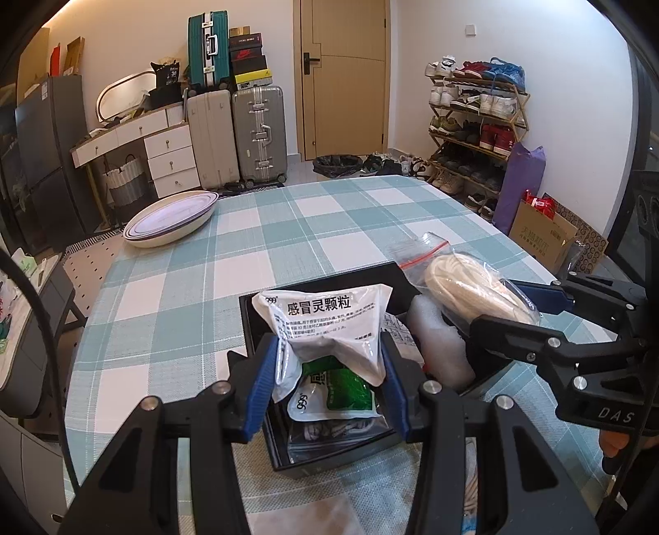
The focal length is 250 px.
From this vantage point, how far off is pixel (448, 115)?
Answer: 1379 mm
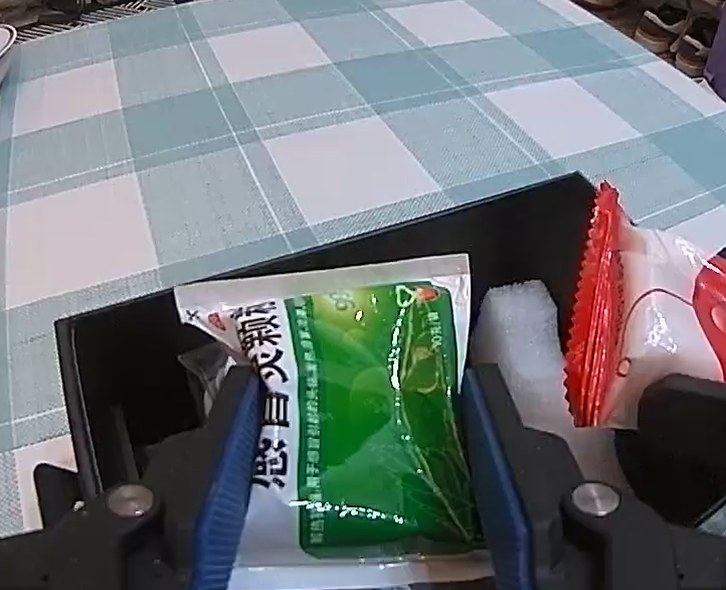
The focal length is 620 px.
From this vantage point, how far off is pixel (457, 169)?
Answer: 325 mm
